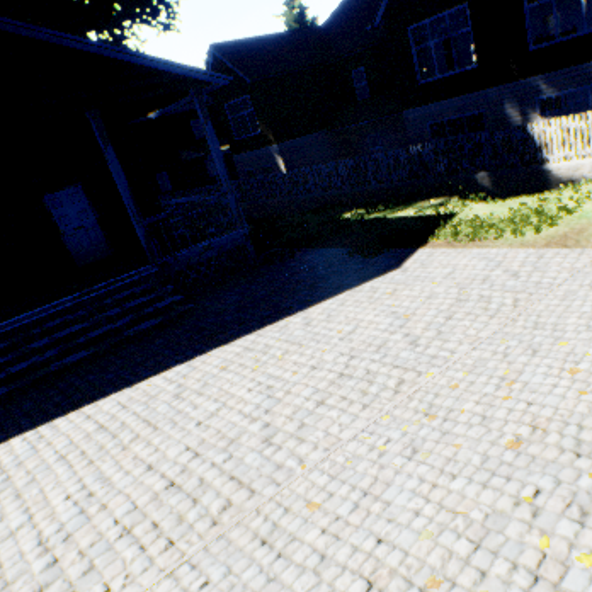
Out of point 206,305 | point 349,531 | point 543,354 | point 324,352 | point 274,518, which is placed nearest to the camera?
point 349,531

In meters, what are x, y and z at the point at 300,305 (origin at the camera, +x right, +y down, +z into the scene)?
(0.12, 0.23, 10.56)

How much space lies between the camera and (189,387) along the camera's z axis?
27.3 ft

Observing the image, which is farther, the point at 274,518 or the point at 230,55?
the point at 230,55

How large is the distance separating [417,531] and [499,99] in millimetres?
19286

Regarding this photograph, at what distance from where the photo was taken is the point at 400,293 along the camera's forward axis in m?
9.46

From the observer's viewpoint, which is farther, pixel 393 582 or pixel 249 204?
pixel 249 204

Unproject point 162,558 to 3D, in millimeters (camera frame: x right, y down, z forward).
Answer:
(-1157, 2321, 4719)

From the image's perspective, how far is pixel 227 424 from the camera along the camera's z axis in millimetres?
6774

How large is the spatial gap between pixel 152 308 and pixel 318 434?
7.30 meters

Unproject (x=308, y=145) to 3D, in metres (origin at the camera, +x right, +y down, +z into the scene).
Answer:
(0.92, -8.58, 32.89)

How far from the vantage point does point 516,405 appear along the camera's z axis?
508cm

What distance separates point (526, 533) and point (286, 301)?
25.8ft

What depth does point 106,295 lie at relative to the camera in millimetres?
12856

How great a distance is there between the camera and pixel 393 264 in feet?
37.1

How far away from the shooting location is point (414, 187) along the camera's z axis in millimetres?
21242

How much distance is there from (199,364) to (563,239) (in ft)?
22.4

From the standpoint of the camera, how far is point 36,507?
6.30 m

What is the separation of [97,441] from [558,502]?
5950 millimetres

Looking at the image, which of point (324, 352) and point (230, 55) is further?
point (230, 55)

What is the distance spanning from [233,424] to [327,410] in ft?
4.03

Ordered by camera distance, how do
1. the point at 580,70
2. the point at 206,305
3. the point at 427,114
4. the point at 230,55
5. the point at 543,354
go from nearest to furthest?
the point at 543,354, the point at 206,305, the point at 580,70, the point at 427,114, the point at 230,55

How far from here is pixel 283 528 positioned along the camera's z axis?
4.54 m
